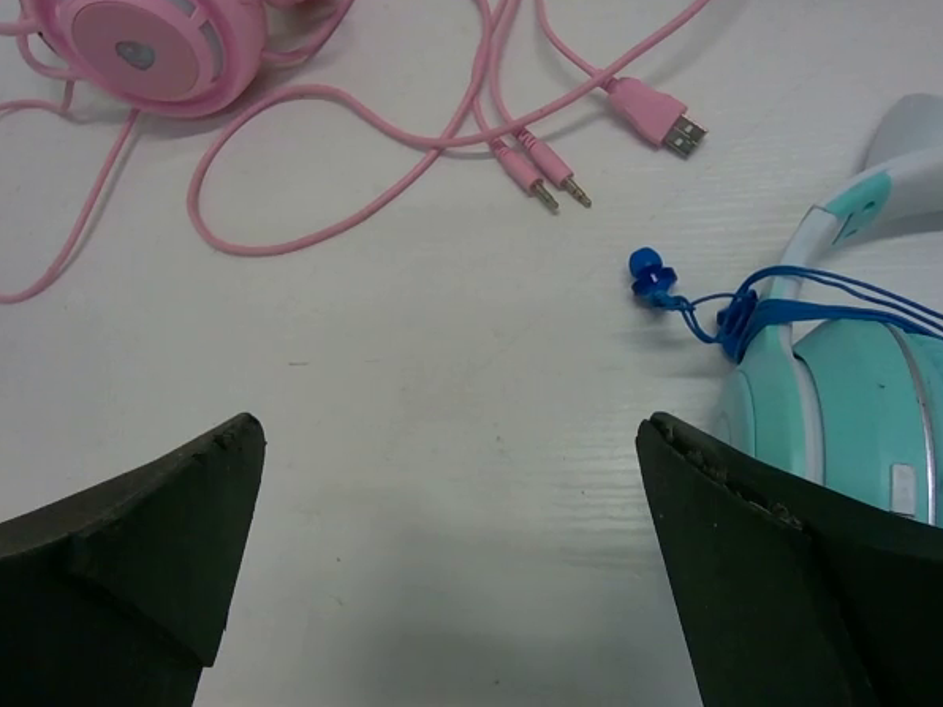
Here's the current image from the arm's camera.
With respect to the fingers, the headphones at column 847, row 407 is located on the right.
